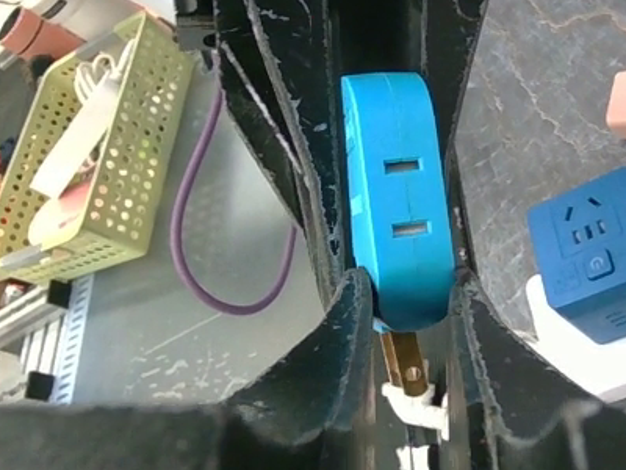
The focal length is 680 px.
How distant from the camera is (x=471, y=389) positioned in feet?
0.27

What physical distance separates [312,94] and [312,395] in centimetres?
8.2

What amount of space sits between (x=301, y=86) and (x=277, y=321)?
43.3 cm

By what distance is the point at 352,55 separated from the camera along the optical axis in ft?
0.57

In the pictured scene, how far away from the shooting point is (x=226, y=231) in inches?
26.39

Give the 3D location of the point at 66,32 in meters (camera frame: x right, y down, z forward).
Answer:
(-0.315, -0.265, 0.929)

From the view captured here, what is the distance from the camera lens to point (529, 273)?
0.42m

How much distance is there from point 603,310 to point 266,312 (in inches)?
12.89

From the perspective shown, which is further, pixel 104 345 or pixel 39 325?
pixel 39 325

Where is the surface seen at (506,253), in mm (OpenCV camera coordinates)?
(130, 12, 441)

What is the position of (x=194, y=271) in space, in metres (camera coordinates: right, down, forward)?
(-0.110, 0.035, 0.678)

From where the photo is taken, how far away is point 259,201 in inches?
25.68

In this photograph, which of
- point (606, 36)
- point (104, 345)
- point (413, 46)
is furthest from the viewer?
point (104, 345)

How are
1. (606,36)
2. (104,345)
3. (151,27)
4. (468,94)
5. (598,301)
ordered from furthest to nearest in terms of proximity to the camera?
(151,27) > (104,345) > (468,94) > (606,36) > (598,301)

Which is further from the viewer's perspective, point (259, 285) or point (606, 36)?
point (259, 285)

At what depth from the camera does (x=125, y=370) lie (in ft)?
2.26

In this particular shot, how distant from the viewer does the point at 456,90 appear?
154mm

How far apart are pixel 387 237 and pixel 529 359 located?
0.166 feet

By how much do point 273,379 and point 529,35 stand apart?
0.48m

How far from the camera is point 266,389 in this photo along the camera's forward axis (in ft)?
0.28

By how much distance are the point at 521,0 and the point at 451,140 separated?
16.47 inches

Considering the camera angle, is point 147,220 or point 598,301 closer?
point 598,301

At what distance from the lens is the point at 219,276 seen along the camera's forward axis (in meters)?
0.65
